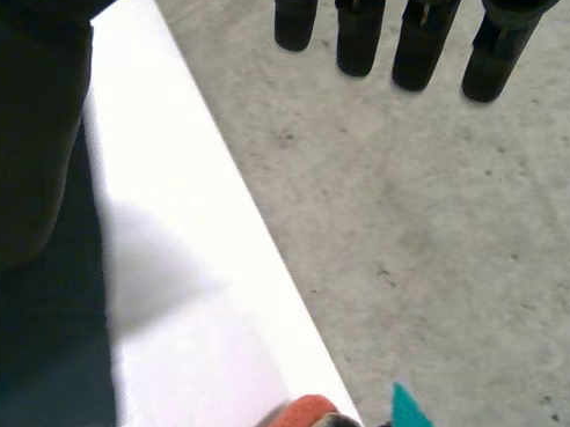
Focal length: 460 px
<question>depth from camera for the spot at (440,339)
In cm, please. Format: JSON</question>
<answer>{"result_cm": 54.1}</answer>
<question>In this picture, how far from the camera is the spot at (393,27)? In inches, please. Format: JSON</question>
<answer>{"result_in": 20.9}</answer>
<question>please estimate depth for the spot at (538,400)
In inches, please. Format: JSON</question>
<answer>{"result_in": 20.4}</answer>
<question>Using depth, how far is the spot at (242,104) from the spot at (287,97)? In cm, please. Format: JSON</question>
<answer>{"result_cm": 5.9}</answer>
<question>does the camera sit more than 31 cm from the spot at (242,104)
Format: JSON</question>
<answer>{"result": true}</answer>
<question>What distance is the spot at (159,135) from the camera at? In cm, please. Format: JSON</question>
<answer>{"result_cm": 40.7}</answer>
